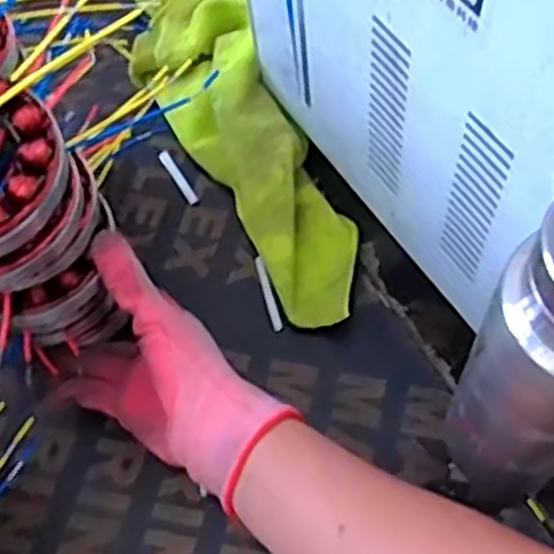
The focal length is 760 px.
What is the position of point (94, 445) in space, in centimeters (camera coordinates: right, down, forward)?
(-11.1, 10.2, 51.9)

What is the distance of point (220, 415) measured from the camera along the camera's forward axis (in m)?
0.41

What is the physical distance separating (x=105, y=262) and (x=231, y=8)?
0.25 m

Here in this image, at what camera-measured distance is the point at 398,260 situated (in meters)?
0.54

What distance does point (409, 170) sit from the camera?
1.401 ft

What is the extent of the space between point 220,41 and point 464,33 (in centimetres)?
32.7

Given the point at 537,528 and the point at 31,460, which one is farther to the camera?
the point at 31,460

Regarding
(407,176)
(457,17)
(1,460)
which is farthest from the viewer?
(1,460)

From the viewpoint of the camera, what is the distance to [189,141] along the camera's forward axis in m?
0.59

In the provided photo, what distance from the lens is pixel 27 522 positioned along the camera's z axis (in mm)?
502

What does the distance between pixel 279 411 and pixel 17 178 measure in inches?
6.51

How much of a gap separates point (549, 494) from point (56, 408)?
0.31 metres

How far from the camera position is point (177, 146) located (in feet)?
1.97

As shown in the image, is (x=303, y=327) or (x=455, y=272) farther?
(x=303, y=327)

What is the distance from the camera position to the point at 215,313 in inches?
21.46

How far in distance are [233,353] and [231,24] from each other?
247 millimetres

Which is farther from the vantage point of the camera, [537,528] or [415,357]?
[415,357]

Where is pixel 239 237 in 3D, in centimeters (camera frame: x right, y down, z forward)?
(-2.6, -3.0, 56.4)

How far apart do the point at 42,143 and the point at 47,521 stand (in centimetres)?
25.4

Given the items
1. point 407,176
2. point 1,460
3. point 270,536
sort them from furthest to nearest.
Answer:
point 1,460
point 407,176
point 270,536

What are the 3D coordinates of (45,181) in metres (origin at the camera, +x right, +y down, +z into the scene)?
(-0.100, -0.043, 0.350)

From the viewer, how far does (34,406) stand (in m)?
0.53

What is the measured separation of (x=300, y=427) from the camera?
39.3cm
